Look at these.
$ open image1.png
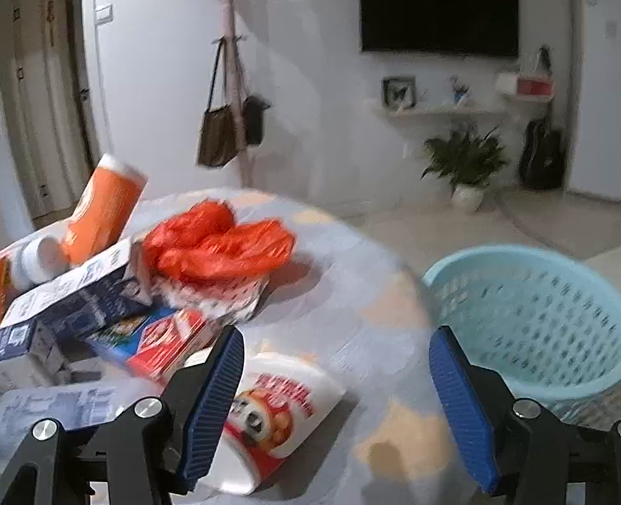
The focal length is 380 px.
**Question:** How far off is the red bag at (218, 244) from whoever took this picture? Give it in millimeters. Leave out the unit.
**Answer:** 273

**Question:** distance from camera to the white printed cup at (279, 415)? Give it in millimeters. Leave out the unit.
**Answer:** 159

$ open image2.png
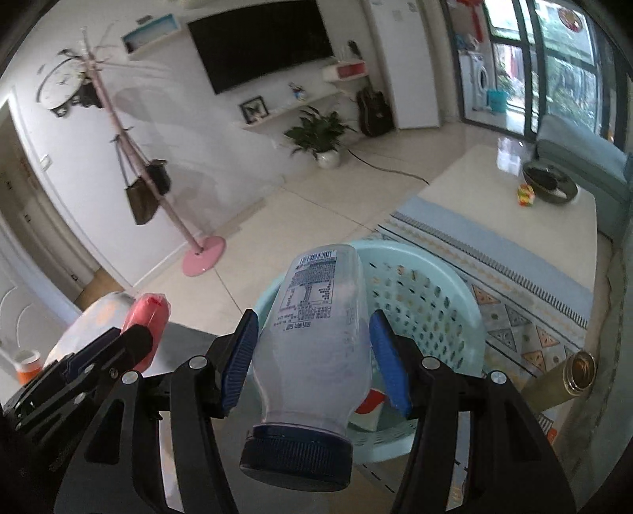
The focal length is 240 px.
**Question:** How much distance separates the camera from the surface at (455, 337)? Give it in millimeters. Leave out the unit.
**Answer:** 237

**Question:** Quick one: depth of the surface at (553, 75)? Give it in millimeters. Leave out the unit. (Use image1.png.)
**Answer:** 1955

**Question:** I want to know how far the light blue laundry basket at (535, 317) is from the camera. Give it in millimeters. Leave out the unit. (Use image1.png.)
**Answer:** 464

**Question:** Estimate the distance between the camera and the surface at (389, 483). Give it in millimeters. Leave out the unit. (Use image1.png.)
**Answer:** 150

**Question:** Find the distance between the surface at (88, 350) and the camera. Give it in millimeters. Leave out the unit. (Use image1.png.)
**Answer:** 238

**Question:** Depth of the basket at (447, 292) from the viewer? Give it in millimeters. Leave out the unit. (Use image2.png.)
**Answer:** 251

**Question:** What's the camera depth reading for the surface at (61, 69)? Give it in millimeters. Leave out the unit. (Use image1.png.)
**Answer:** 2330

